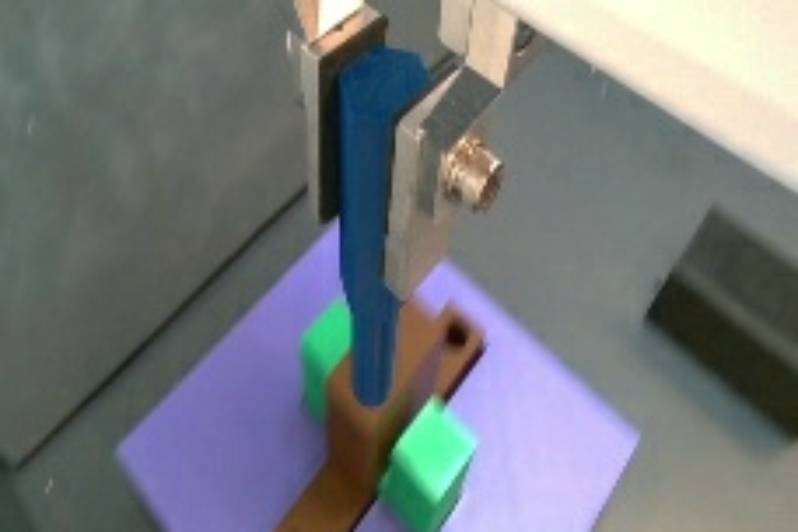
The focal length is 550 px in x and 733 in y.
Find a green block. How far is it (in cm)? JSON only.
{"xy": [421, 481], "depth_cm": 26.9}
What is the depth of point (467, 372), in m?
0.36
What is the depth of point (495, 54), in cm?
10.7
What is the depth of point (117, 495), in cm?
37.8
